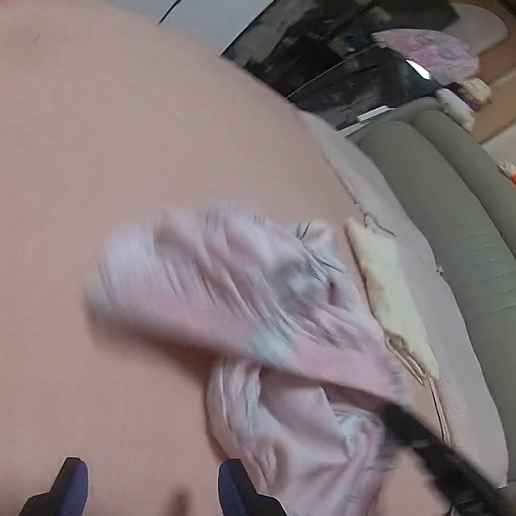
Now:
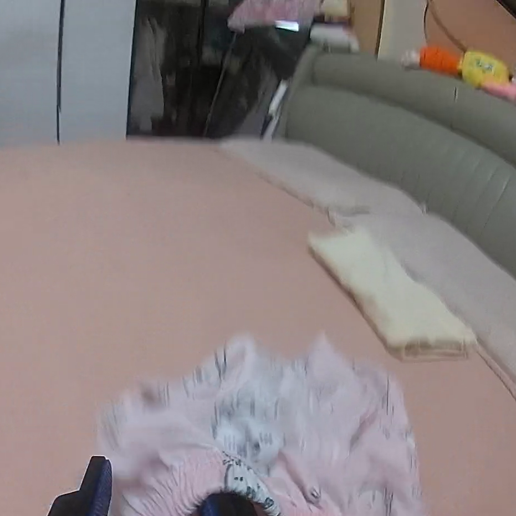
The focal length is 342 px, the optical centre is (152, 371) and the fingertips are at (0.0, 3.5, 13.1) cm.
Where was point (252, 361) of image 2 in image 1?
[325, 241]
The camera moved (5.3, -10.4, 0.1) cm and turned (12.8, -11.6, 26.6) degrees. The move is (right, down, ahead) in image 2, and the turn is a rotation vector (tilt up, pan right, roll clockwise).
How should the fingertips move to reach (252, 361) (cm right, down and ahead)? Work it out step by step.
Match in image 1: (325, 241)
Lens distortion: too large to triangulate
Estimated depth ≈ 21.0 cm
Right of the camera ≈ 6.3 cm
Down from the camera ≈ -0.6 cm
From the fingertips = (right, down, depth) - fingertips = (6.3, -0.6, 21.0) - (0.0, 3.5, 13.1) = (6.3, -4.1, 7.9) cm
Would the fingertips close on that exact spot? no
